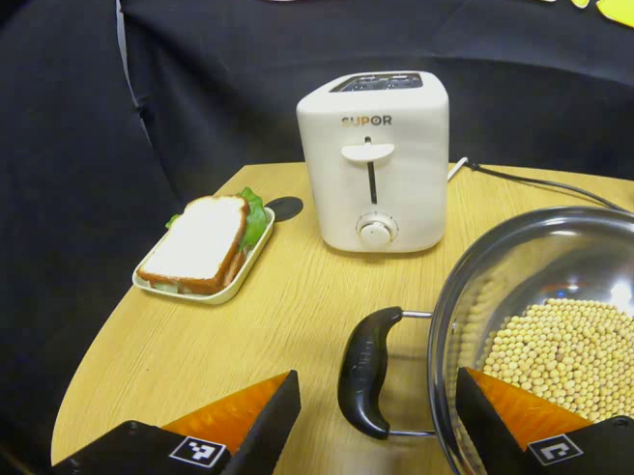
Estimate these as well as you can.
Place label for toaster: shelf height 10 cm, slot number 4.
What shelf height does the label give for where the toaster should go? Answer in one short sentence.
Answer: The label gives a shelf height of 10 cm.
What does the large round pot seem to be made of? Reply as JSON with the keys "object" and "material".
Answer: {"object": "large round pot", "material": "shiny metal, probably stainless steel"}
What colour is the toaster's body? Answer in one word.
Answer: White
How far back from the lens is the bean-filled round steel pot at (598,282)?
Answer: That's 17.0 cm.
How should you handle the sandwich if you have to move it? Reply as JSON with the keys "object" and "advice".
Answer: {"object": "sandwich", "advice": "Move it by its dish, keeping it level, and avoid squeezing the soft bread so the filling stays in place."}
